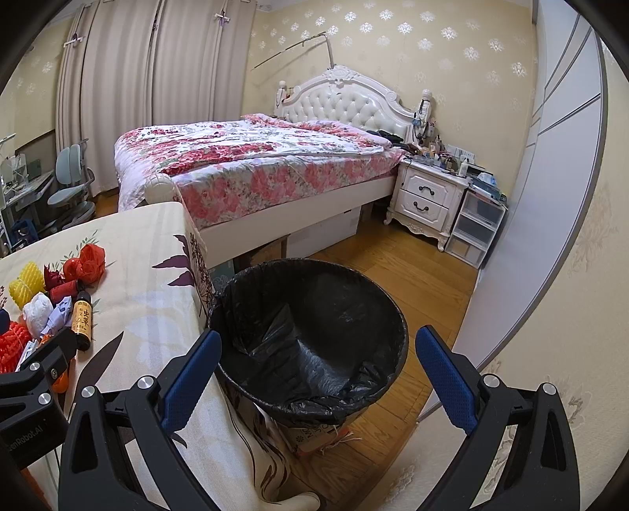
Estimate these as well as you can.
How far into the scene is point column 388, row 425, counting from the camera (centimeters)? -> Point column 388, row 425 sits 66.7 cm from the camera.
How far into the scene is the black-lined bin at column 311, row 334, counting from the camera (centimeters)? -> The black-lined bin at column 311, row 334 sits 41.0 cm from the camera.
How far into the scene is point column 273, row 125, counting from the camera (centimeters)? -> Point column 273, row 125 sits 200.5 cm from the camera.
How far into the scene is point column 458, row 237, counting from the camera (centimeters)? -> Point column 458, row 237 sits 158.0 cm from the camera.
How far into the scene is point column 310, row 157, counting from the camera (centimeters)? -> Point column 310, row 157 sits 100.7 cm from the camera.
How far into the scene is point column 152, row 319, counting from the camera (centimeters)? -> Point column 152, row 319 sits 19.7 cm from the camera.
